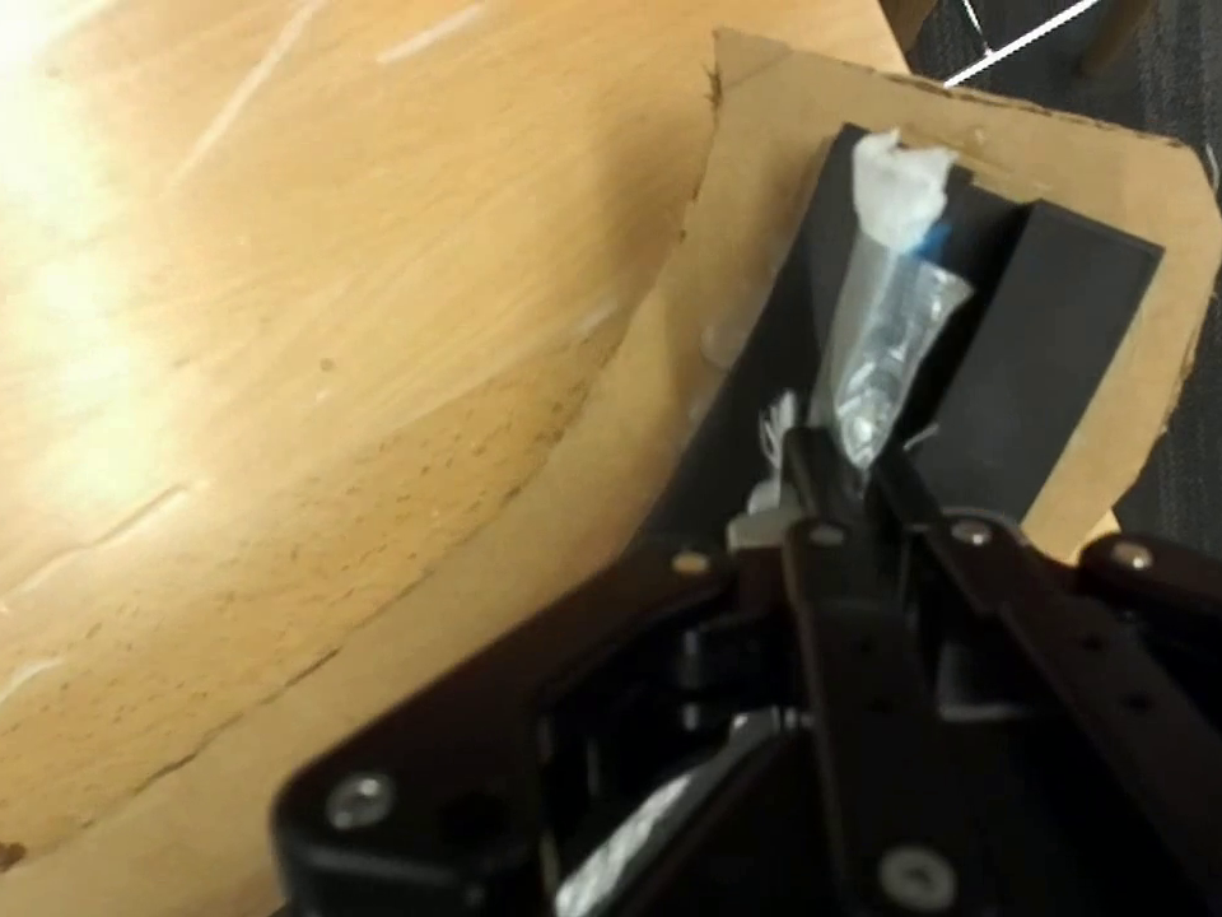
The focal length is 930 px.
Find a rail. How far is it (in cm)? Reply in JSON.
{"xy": [1049, 343], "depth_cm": 19.6}
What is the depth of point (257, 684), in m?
0.296
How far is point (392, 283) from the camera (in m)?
0.277
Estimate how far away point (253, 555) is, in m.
0.290
